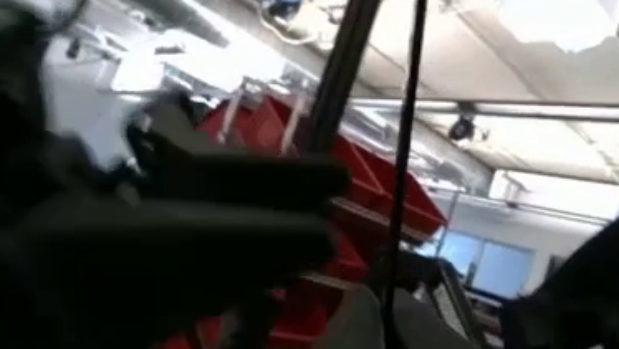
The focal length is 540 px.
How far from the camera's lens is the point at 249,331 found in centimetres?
63.0

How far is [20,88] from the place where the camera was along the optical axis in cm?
18.5

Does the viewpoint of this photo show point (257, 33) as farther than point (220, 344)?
Yes

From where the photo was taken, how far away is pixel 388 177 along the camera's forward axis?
250.3 cm

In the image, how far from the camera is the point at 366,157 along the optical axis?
2.46 metres

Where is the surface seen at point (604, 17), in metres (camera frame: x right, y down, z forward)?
(1.472, -0.780, 2.673)

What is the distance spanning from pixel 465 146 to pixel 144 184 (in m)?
4.51

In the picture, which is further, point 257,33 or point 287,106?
point 257,33

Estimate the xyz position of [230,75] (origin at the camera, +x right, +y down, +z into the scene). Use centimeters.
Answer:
(-60.8, -76.5, 429.5)

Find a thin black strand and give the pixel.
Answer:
[409, 116]

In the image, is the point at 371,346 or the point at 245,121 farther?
the point at 245,121

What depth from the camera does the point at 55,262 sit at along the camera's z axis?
136mm

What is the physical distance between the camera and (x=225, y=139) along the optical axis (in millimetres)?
2425

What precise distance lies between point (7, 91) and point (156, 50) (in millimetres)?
4262

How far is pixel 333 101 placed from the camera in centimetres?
67.2

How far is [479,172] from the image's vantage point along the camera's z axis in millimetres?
4458

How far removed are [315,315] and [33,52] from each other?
228.7 cm

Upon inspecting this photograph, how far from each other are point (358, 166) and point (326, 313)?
2.231ft
